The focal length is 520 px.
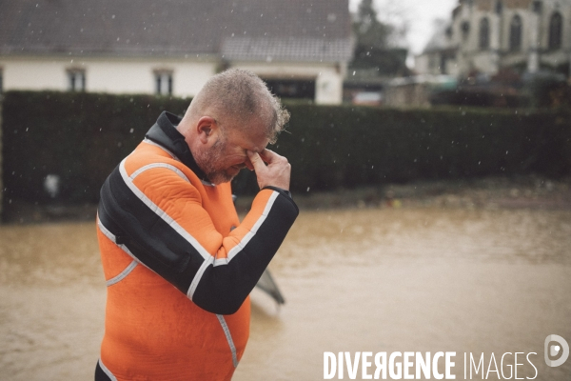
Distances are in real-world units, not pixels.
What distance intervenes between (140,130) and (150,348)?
1055cm

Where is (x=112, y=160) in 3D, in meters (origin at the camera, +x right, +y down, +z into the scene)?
(-3.81, -0.66, 11.43)

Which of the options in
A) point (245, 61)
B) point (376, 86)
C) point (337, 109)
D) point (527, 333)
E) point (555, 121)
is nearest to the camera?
point (527, 333)

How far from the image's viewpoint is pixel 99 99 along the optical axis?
11.2m

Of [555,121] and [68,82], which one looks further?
[68,82]

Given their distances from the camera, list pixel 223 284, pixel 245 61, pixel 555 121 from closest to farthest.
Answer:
pixel 223 284 < pixel 555 121 < pixel 245 61

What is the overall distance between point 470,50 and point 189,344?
43.3 m

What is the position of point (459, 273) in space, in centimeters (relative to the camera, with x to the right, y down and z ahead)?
(240, 115, 714)

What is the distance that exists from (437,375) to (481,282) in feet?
9.55

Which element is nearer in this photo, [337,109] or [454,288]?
[454,288]

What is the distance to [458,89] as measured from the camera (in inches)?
891

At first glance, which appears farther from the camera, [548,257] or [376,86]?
[376,86]

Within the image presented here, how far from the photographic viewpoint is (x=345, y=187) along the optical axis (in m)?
14.1

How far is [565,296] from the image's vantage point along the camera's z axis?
6160mm

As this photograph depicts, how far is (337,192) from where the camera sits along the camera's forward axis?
1376 centimetres

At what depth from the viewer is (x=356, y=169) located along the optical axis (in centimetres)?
1389

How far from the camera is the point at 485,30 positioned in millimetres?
36031

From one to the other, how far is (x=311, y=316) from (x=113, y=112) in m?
7.77

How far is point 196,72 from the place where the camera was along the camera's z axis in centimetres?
2033

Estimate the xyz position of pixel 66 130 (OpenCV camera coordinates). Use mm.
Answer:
(-4692, -1272, 11070)

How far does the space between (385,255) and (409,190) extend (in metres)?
6.51

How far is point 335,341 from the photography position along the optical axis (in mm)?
4730

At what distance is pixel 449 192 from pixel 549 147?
14.7 feet
